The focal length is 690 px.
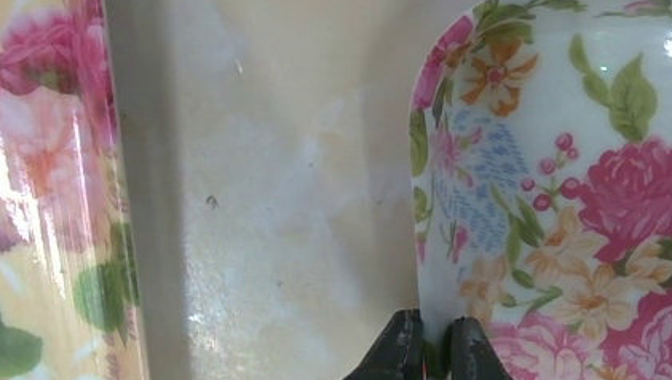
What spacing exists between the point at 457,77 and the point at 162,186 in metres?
0.062

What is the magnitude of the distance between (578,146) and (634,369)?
0.189ft

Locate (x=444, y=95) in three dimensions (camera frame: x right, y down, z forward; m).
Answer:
(0.021, -0.018, 0.132)

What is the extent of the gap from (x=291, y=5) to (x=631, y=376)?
11.1 centimetres

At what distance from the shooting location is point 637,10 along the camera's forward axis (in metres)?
0.124

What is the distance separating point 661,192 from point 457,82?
1.95 inches

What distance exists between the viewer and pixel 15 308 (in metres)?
0.151

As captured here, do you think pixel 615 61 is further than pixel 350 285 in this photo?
No

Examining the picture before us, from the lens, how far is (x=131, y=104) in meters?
0.138

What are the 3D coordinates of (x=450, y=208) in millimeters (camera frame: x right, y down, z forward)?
(24, 4, 140)

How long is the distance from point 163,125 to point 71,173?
0.065 ft

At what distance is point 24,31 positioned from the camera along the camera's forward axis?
0.431 ft

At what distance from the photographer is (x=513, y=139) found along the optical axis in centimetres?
13.5

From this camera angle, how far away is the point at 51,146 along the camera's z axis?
13.9cm

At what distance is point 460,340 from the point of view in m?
0.125

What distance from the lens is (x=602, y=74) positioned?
0.129 metres

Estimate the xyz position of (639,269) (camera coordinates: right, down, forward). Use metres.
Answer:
(0.066, 0.017, 0.143)

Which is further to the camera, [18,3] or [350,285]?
[350,285]

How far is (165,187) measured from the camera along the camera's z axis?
5.67 inches

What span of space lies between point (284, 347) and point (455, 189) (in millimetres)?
53
